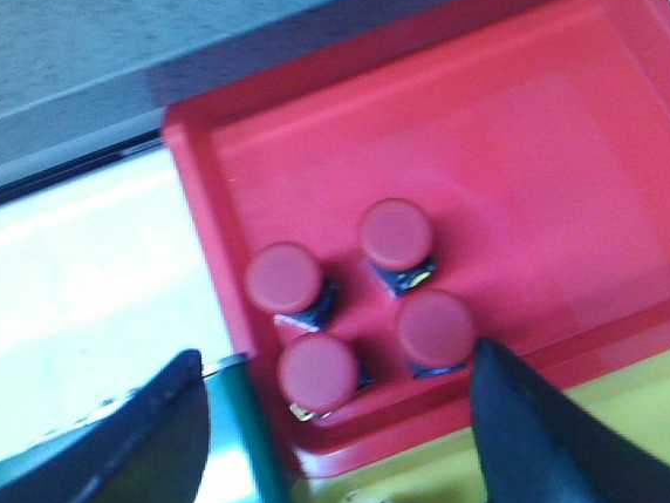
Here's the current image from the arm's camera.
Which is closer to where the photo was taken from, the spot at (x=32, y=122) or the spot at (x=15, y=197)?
the spot at (x=32, y=122)
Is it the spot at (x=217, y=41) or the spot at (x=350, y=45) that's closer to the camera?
the spot at (x=217, y=41)
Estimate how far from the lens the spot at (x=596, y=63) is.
~15.0 inches
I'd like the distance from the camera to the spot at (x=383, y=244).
~11.2 inches
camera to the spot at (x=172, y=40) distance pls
~12.1 inches
